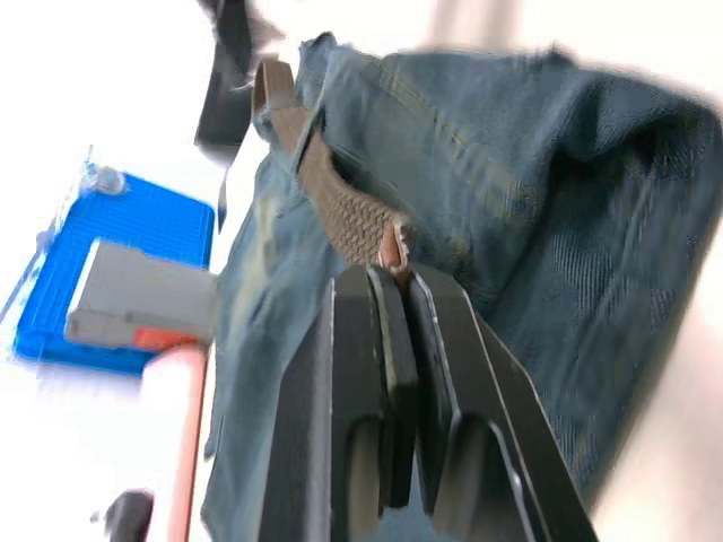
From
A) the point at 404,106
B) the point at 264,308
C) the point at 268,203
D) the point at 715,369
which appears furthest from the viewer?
the point at 268,203

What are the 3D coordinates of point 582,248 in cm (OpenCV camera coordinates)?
(6.5, -0.6, 12.8)

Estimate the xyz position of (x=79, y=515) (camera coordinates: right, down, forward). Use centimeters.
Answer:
(-33.1, 29.1, 52.3)

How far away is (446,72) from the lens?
0.612 feet

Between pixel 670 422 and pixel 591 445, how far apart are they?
2.1 cm

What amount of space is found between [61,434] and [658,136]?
684mm

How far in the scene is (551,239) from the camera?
0.445 feet

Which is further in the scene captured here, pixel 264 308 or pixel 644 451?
pixel 264 308

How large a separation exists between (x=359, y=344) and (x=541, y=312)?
0.092m

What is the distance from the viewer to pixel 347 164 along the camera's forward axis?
0.222 m

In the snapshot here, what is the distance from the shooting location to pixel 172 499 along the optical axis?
0.460 metres

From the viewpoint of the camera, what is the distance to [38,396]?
576 mm

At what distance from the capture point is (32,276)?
61.1 cm

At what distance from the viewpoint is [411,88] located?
0.201 metres

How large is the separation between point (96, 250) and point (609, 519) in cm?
61.6

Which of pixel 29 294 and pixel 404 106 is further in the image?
pixel 29 294

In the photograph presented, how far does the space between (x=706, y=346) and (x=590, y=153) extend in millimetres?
56

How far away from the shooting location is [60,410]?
0.576 meters

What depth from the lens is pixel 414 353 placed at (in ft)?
0.212

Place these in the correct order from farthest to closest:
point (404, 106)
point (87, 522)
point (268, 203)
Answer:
point (87, 522) > point (268, 203) > point (404, 106)

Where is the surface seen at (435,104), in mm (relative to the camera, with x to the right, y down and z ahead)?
(32, -69, 185)

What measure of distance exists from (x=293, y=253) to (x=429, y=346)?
10.84 inches
